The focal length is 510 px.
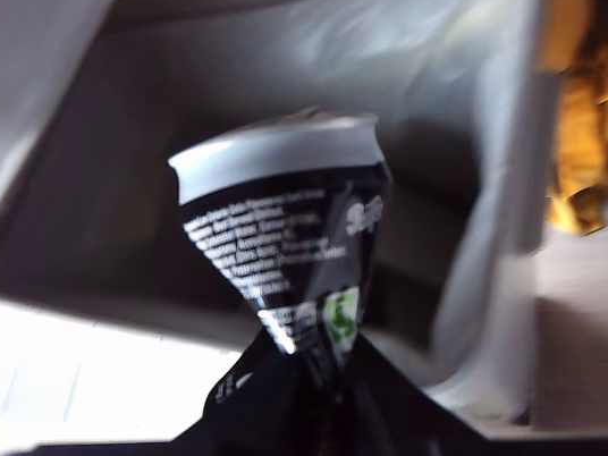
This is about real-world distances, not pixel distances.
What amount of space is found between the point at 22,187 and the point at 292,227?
0.976 ft

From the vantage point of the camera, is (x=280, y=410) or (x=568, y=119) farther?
(x=568, y=119)

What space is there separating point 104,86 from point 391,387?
0.363m

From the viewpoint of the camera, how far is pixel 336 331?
0.121m

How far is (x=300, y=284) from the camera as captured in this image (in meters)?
0.118

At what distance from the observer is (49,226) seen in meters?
0.353

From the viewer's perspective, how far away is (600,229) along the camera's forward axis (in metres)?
0.833

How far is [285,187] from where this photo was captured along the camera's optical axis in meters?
0.118

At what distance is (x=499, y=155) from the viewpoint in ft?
0.747

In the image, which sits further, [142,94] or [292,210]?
[142,94]

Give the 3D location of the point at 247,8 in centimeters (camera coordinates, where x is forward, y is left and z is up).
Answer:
(33.8, 3.7, 14.4)

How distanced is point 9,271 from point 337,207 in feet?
0.976

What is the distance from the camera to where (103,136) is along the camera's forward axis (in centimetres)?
38.5

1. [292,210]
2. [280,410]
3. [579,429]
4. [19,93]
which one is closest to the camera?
[280,410]

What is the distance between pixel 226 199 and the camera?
0.122m

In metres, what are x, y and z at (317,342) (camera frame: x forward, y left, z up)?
(0.120, -0.003, -0.027)

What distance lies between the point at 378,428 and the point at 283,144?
0.222 ft

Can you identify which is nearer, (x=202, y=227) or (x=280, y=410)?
(x=280, y=410)

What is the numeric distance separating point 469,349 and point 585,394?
68.7 cm

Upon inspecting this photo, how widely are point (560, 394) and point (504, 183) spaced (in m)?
0.674

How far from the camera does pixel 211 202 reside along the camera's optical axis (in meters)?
0.123

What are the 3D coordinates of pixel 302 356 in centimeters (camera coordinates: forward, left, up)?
(10.7, 0.0, -2.7)

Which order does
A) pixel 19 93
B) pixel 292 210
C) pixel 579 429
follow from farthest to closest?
1. pixel 579 429
2. pixel 19 93
3. pixel 292 210
